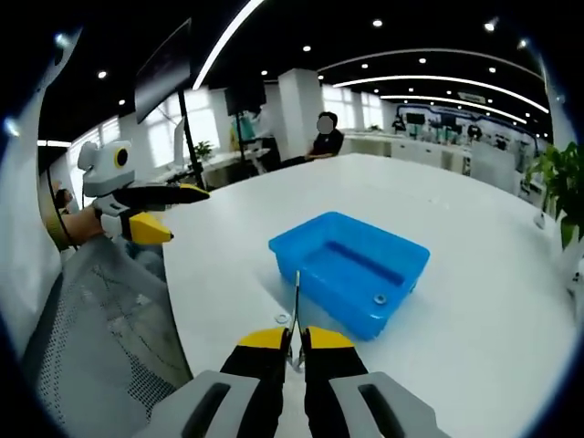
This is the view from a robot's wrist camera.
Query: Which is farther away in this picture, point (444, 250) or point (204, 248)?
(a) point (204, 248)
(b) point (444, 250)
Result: (a)
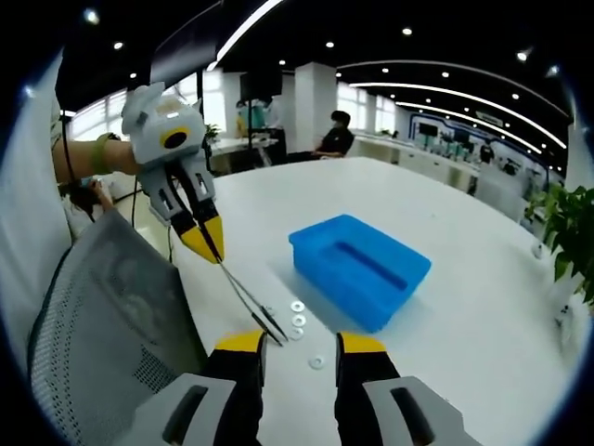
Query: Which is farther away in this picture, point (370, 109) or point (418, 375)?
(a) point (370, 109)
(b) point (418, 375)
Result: (a)
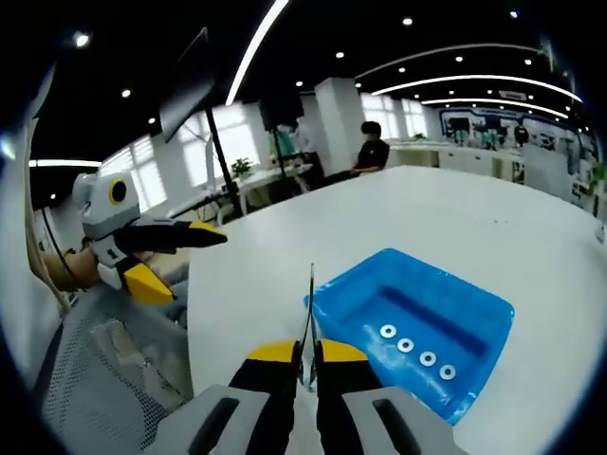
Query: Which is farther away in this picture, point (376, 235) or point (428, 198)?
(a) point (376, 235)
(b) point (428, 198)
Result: (b)
